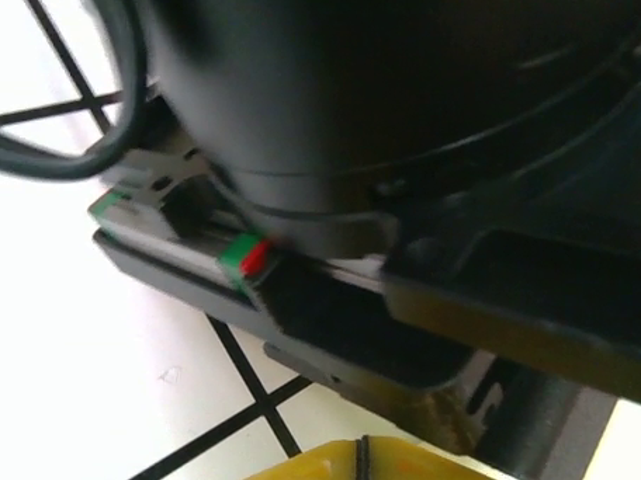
distance from camera to point column 82, row 264 (centimetres) ... 14.3
point column 329, row 329 vs point column 3, row 121 closest ... point column 329, row 329
point column 166, row 280 z distance from camera (centimetres) ... 8.4
point column 61, row 348 depth (centimetres) ... 13.2
point column 166, row 280 distance from point column 61, row 348 (centimetres) ... 6.4
